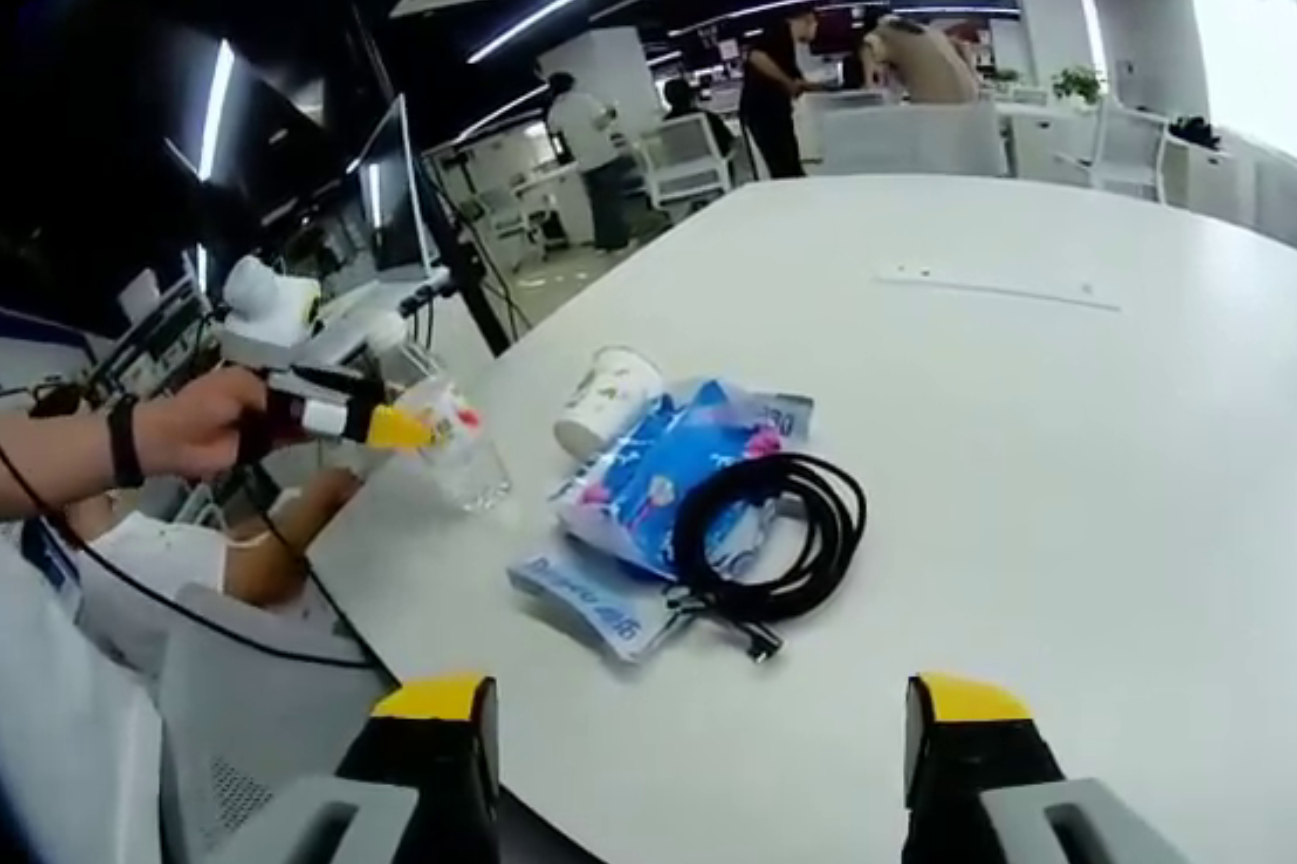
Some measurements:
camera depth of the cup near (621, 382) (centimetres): 37.3
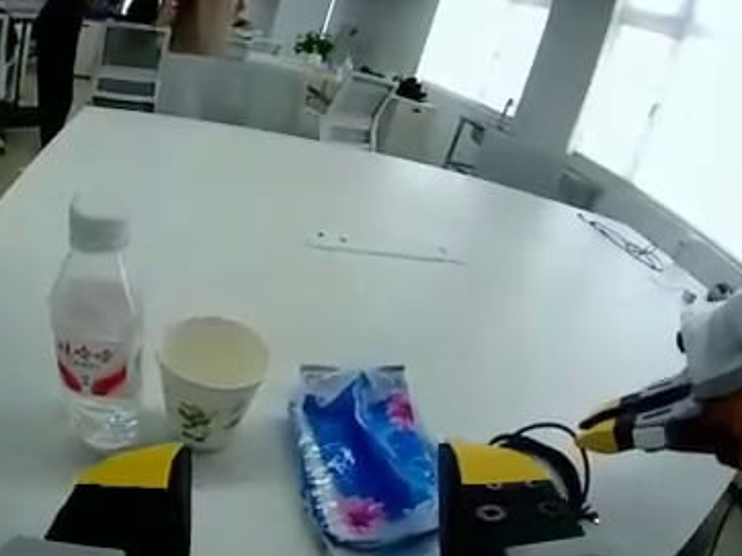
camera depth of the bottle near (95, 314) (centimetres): 20.3
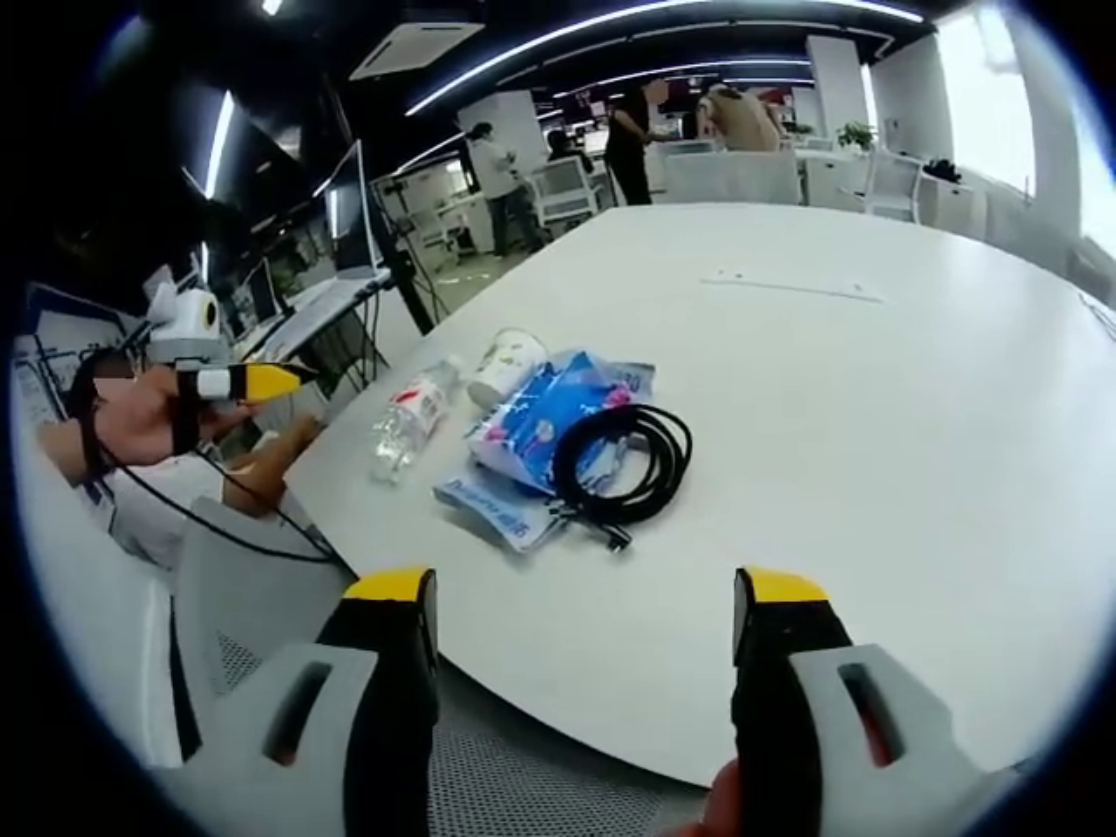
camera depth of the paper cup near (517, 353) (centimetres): 38.3
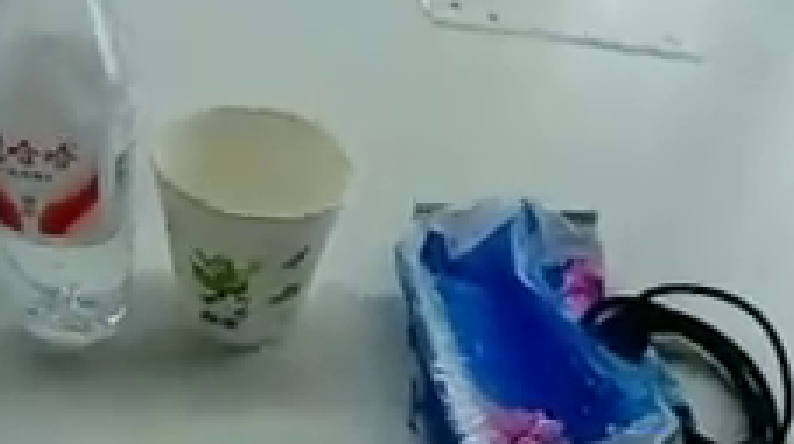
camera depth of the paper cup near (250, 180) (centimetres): 29.3
